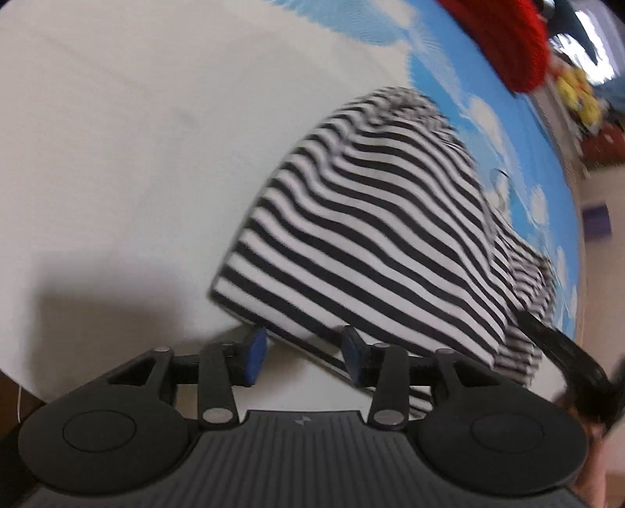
### what depth is the spot at pixel (373, 298) at
0.170 m

### Would the spot at pixel (154, 278) be more than 0.06 m from the camera in this shot? True or false?
True

### How far away does the spot at pixel (303, 306) sit from the point where this was shot?
0.164 m

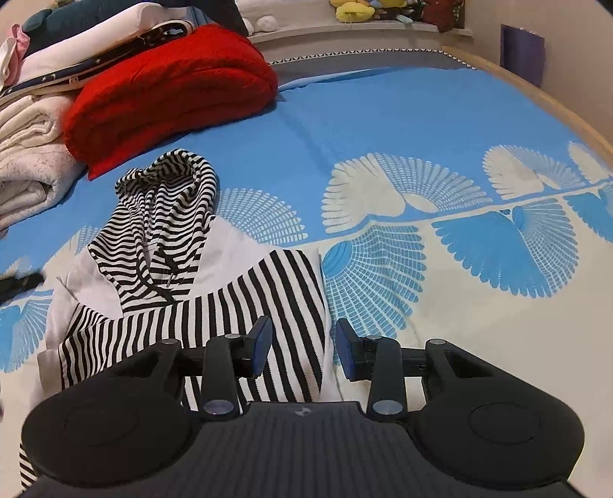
### what depth is the spot at pixel (240, 345) at
0.096 m

### Would the spot at pixel (482, 358) be more than 0.5 m from the camera in this shot? True or false?
False

### How far away does the spot at pixel (418, 221) sit from the point where this was shot?
0.356 m

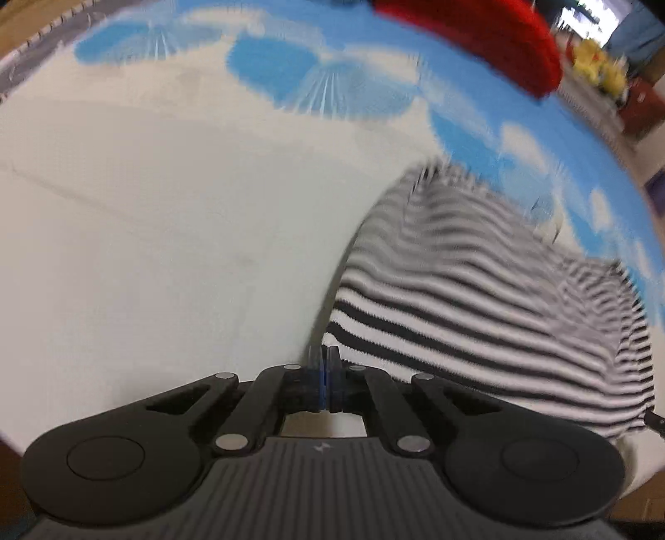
### what depth is the spot at pixel (567, 237) at
0.369 m

### Would the spot at pixel (199, 90) be more than 0.56 m from the camera in this shot? True or false?
False

### How far away does the spot at pixel (448, 122) sit from the point where this was shot?
0.370 m

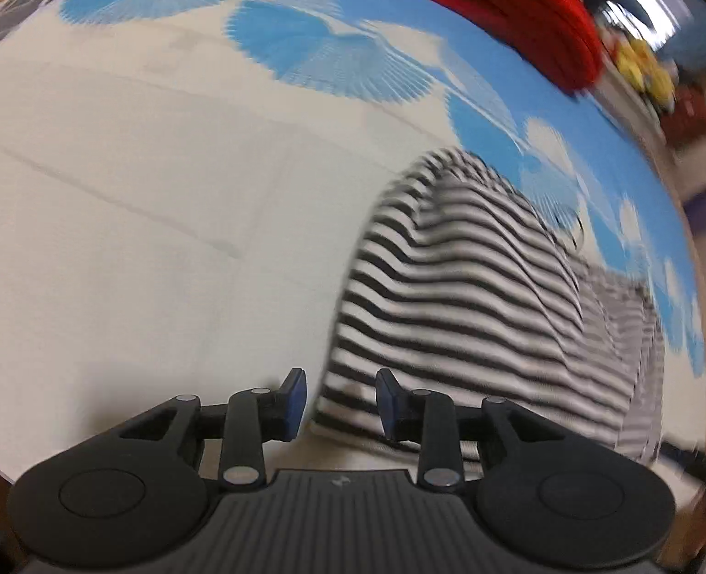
### what depth is the spot at pixel (221, 294) at
0.191 m

### Would the spot at pixel (625, 261) be more than 0.22 m from the camera in this shot? True or false?
True

### How far away does the spot at pixel (186, 175) sit from the point where this was shot?
0.205 m

